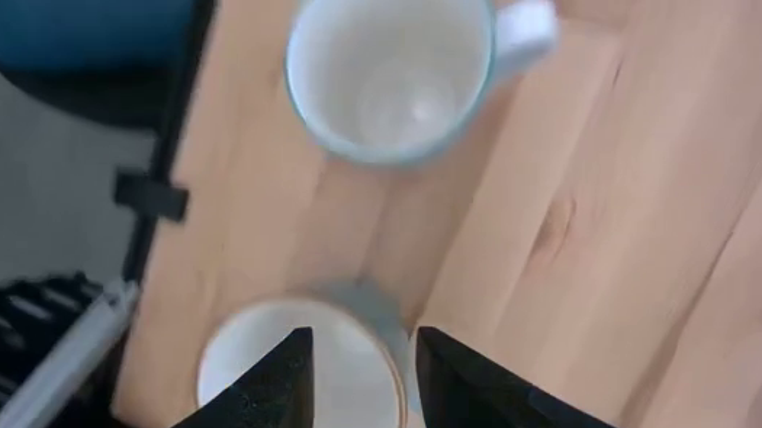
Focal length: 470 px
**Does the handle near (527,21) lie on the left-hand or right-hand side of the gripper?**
Right.

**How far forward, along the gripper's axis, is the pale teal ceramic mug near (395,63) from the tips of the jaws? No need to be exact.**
Around 10 cm.

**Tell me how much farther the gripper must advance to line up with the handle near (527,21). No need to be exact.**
Around 10 cm.

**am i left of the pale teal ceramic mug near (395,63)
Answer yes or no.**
Yes.

